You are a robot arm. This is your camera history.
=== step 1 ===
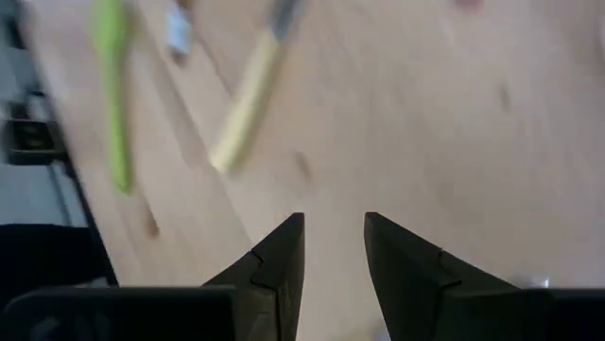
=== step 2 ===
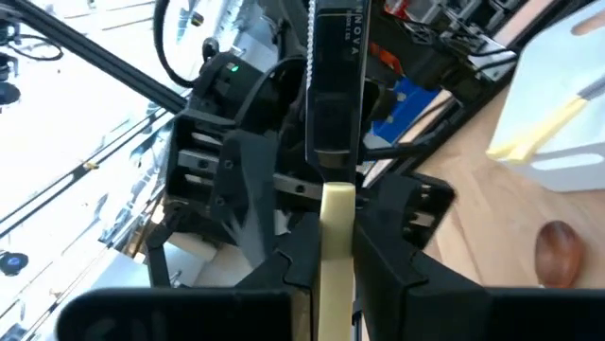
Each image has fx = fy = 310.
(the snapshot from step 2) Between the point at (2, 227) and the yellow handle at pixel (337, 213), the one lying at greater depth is the point at (2, 227).
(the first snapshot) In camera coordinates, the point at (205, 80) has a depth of 27 centimetres.
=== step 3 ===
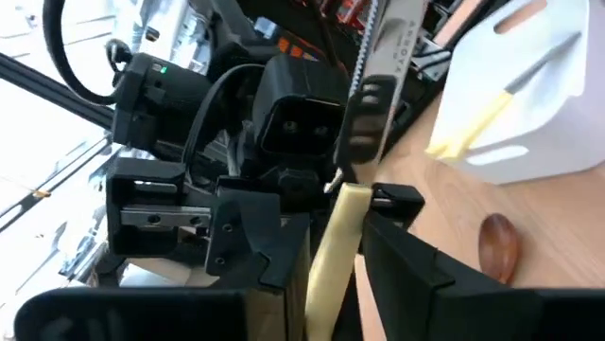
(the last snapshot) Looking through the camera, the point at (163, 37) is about 408 centimetres away.
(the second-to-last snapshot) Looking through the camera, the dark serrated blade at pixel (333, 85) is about 8 centimetres away.
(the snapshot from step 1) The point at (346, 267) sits 21 centimetres from the camera.
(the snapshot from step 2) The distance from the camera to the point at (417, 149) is 63 centimetres.
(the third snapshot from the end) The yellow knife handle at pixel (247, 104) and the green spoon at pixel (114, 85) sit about 17 centimetres from each other.
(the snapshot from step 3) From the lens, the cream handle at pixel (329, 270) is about 10 centimetres away.
